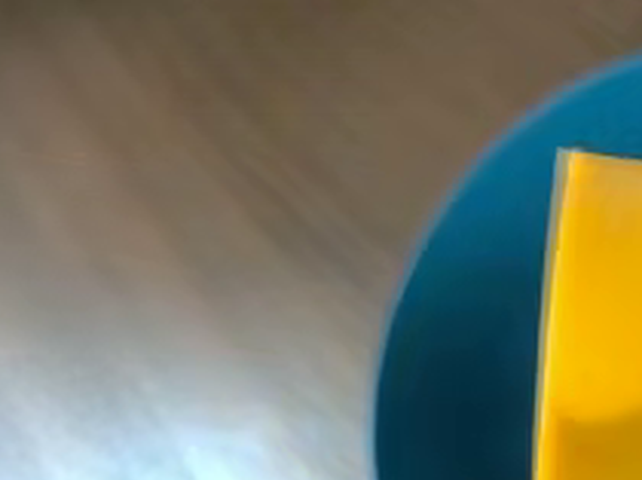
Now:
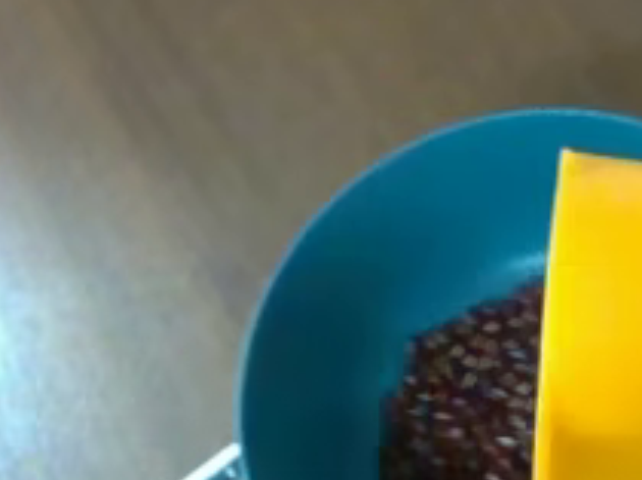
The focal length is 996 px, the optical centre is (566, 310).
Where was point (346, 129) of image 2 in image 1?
hidden
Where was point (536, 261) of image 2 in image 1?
out of view
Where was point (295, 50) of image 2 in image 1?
[408, 119]
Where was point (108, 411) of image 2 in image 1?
out of view
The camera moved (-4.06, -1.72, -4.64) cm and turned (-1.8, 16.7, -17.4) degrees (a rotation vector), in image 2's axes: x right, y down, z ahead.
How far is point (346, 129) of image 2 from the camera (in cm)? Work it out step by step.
Same point in image 1: hidden, so can't triangulate
Depth: about 44.5 cm
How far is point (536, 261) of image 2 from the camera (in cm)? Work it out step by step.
Same point in image 1: out of view, so can't triangulate
Depth: about 35.4 cm
